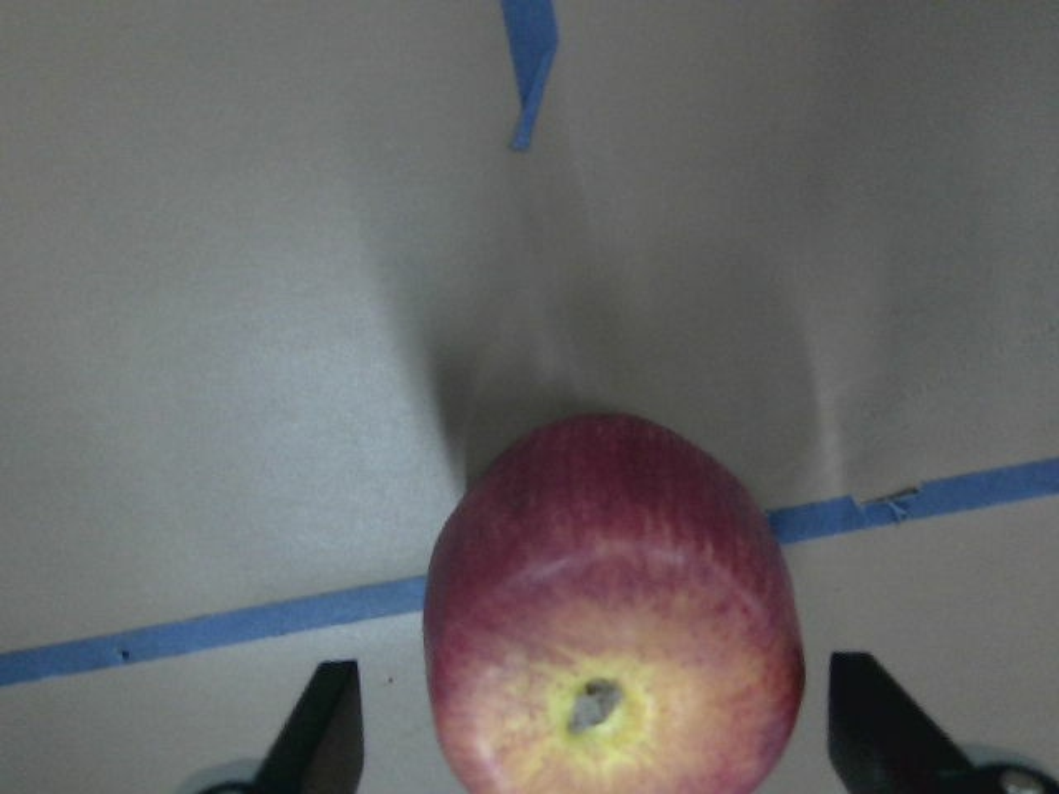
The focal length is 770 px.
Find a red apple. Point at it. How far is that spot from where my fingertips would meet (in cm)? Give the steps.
Where the fingertips would meet: pixel (589, 674), depth ≈ 16.0 cm
Red apple: pixel (613, 621), depth ≈ 12.3 cm
Forward = object depth - fingertip depth = 12.3 - 16.0 = -3.7 cm
Right of the fingertips ≈ 0.1 cm
Down from the fingertips ≈ -2.2 cm
Distance = sqrt(forward^2 + right^2 + down^2) = sqrt((-3.7)^2 + 0.1^2 + (-2.2)^2) = 4.3 cm
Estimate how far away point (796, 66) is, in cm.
15.2
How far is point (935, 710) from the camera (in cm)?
20.3
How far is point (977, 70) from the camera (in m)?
0.15
